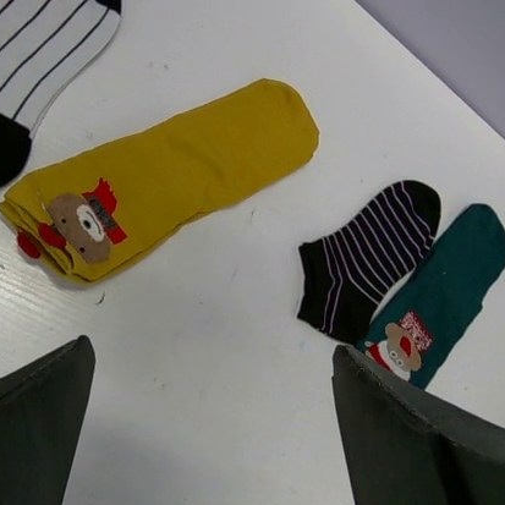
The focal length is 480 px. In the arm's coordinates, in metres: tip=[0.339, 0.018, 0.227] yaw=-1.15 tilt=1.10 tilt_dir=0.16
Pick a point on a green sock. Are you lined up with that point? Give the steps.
Green sock: at (416, 330)
Where the gripper would land if lowered straight down: (89, 361)
Error right in the image ≈ 0.302 m
Error up in the image ≈ 0.034 m
Image right, in the arm's axes = (cos(yaw), sin(yaw)) = (cos(-1.15), sin(-1.15)) = (0.408, -0.913)
Image up, in the arm's axes = (-sin(yaw), cos(yaw)) = (0.913, 0.408)
Move = error right × image right + error up × image up = 0.302 × (0.408, -0.913) + 0.034 × (0.913, 0.408) = (0.154, -0.262) m
Goal = tip + move = (0.339, 0.018) + (0.154, -0.262) = (0.493, -0.244) m
Length of the move = √(0.154² + (-0.262)²) = 0.304 m
Lined up (within 0.02 m)? 0.304 ≥ 0.02, so no
